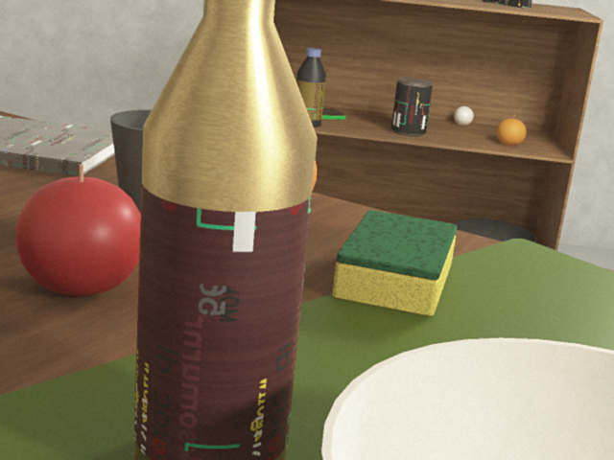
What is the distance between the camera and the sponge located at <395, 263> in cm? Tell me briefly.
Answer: That's 55.4cm.
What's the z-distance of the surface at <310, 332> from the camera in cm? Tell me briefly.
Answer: It's roughly 52.3cm from the lens.
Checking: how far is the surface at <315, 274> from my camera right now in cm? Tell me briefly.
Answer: Close to 60.9cm.
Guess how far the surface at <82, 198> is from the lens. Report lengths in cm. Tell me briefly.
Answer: It's 51.3cm away.
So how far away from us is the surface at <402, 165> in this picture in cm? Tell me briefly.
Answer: Roughly 206.9cm.
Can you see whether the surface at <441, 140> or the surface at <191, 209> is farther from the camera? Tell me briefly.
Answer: The surface at <441, 140> lies farther out.
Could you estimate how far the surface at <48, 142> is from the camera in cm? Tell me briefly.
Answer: 81.6cm from the camera.
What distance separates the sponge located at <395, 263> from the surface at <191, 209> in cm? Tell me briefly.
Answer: Close to 25.5cm.
